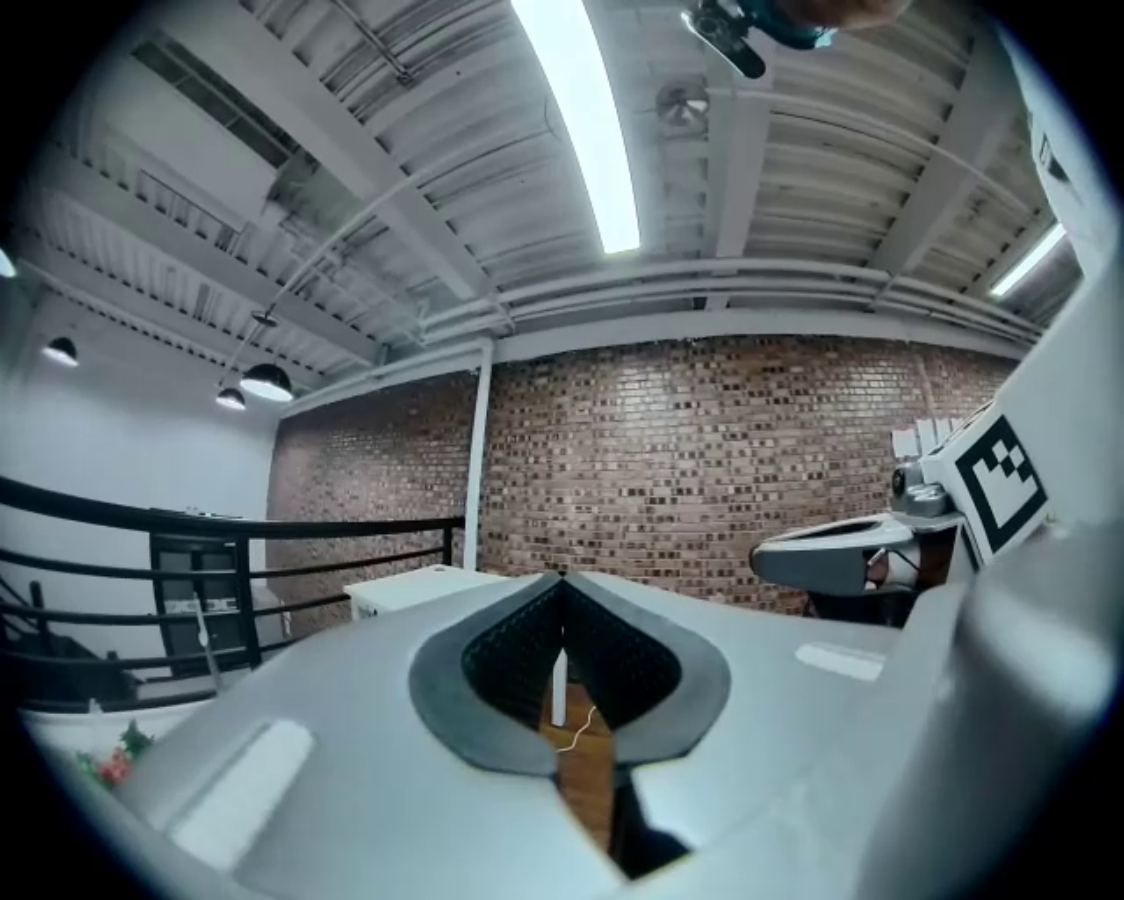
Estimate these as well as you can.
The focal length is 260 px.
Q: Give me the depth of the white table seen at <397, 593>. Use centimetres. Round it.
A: Looks like 89 cm.
